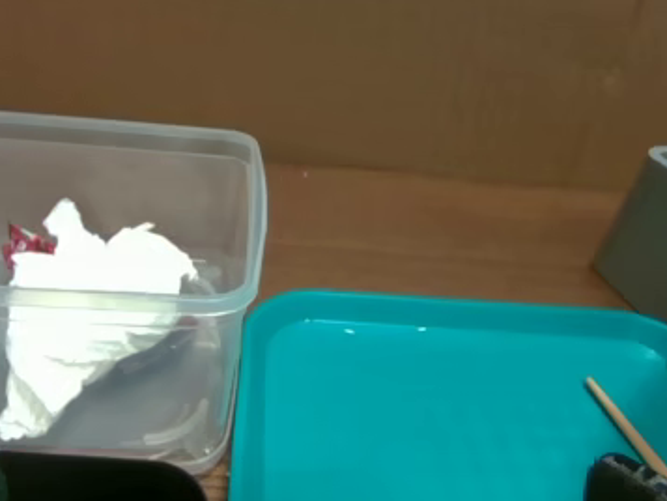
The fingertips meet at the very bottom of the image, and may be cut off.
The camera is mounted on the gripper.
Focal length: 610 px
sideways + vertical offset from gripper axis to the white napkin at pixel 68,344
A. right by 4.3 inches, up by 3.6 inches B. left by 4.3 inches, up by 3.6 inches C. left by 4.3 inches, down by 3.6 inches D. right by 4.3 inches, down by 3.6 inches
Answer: C
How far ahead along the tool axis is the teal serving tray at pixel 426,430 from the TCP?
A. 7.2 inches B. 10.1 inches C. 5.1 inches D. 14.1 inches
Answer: A
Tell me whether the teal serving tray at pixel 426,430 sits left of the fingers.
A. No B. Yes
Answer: A
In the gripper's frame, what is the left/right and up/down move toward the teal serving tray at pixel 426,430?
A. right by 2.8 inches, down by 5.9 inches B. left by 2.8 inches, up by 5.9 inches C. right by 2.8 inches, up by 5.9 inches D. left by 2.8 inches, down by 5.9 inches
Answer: A
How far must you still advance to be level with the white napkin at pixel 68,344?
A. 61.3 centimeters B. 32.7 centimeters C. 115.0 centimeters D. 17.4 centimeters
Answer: D
